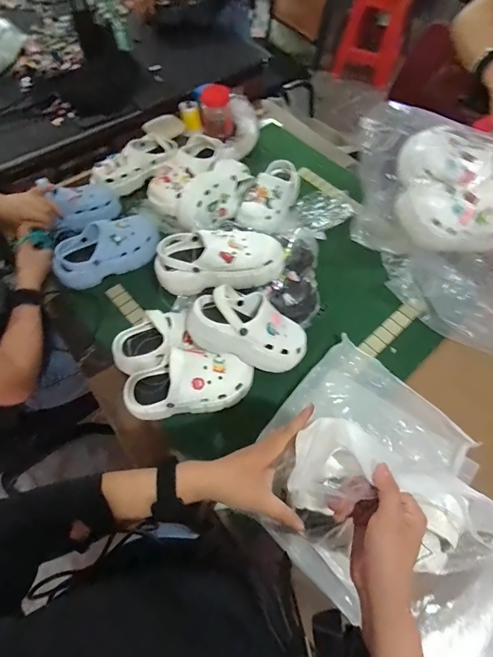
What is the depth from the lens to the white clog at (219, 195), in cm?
95.3
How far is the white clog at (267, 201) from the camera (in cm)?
94.9
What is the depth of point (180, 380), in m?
0.627
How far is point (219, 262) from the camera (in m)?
0.688
